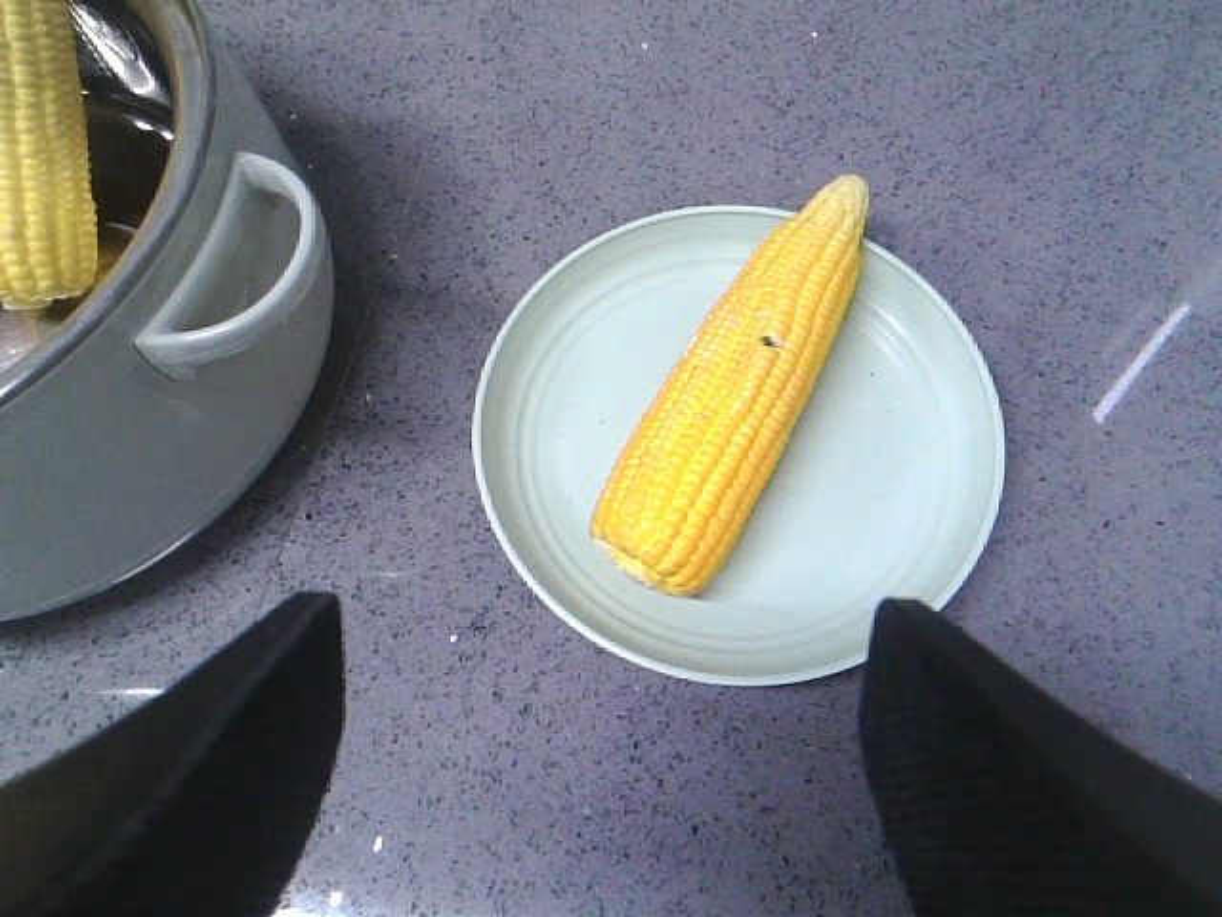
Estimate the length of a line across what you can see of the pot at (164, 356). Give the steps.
True size: about 17.9 cm
Endpoints: (88, 595), (251, 88)
Size in pixels = sqrt((251 - 88)^2 + (595 - 88)^2) = 533 px
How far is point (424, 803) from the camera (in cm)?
33.0
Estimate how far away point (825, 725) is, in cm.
33.5
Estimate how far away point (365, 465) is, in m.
0.384
